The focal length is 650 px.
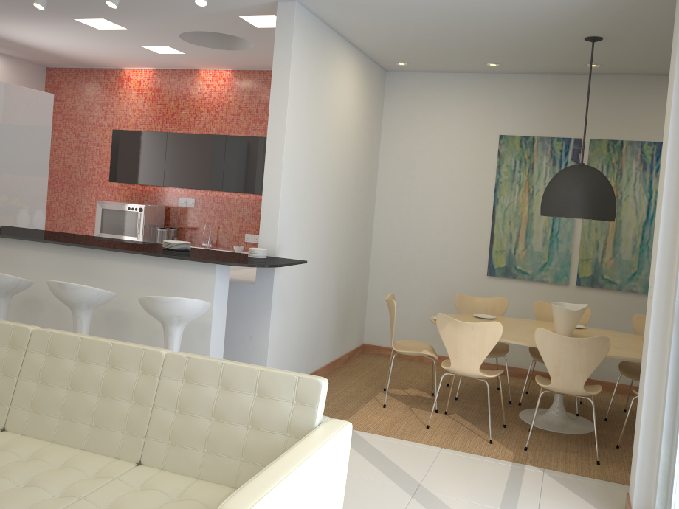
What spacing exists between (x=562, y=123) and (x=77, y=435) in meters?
5.45

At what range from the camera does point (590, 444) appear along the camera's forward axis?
5020mm

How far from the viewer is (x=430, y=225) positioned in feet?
23.5

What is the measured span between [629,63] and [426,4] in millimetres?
2412

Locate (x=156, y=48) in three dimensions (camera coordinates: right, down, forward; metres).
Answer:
(-2.02, -2.28, 7.14)

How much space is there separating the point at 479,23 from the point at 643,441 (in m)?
3.29

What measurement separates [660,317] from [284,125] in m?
2.94

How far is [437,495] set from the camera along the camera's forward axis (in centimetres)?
392

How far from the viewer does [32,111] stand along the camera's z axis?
6.31 m

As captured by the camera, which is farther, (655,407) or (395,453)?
(395,453)

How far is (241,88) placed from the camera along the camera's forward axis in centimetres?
789

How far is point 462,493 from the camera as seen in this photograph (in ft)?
13.0

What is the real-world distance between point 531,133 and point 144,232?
182 inches

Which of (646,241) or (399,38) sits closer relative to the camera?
(399,38)

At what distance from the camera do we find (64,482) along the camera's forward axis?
8.98 ft

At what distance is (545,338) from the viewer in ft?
15.4

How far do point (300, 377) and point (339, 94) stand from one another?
3755 mm

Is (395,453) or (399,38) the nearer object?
(395,453)

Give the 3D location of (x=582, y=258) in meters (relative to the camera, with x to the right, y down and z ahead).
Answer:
(2.48, 0.04, 6.61)

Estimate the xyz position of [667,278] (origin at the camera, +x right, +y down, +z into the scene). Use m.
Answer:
(1.80, 0.13, 3.55)

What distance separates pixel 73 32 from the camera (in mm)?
6705

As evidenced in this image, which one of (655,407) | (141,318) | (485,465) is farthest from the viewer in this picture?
(141,318)

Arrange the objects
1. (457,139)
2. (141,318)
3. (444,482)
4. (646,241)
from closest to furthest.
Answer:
(444,482), (141,318), (646,241), (457,139)
